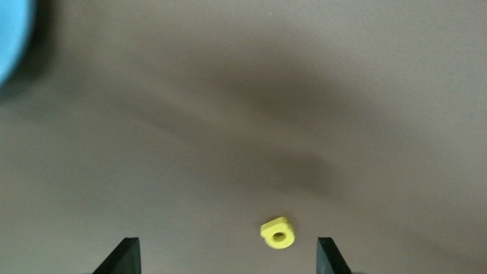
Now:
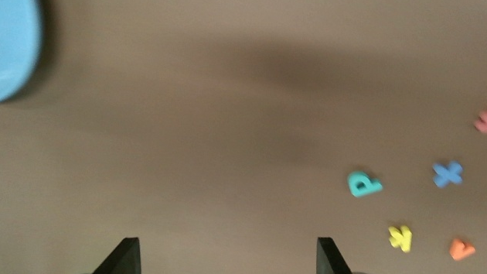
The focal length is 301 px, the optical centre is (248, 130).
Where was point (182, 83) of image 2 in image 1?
[185, 160]
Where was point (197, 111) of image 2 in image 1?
[190, 192]
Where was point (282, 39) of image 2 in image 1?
[315, 156]
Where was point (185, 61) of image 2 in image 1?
[198, 139]
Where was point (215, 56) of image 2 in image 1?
[234, 146]
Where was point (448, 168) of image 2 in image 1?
out of view
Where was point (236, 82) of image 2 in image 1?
[247, 179]
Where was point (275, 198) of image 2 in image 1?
out of view
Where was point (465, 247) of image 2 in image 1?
out of view
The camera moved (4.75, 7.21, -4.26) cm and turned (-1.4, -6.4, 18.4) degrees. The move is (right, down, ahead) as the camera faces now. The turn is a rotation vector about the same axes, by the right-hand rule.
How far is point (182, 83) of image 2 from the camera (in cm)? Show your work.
Same point in image 1: (185, 160)
Lens distortion: small
Corrected for the turn = (185, 160) rotated by (1.4, 6.4, -18.4) degrees = (230, 165)
Shift in y = 165 - 83 = 82 px
Pixels from centre = 165 - 130 = 35 px
Depth = (focal length * move down - pixels from centre * move ahead) / shift = (301 * 7.21 - 35 * (-4.26)) / 82 = (2170.21 - (-149.1)) / 82 = 2319.31 / 82 = 28.3 cm
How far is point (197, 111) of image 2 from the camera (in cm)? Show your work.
Same point in image 1: (190, 192)
Lens distortion: small
Corrected for the turn = (190, 192) rotated by (1.4, 6.4, -18.4) degrees = (245, 193)
Shift in y = 193 - 111 = 82 px
Pixels from centre = 193 - 130 = 63 px
Depth = (focal length * move down - pixels from centre * move ahead) / shift = (301 * 7.21 - 63 * (-4.26)) / 82 = (2170.21 - (-268.38)) / 82 = 2438.59 / 82 = 29.7 cm
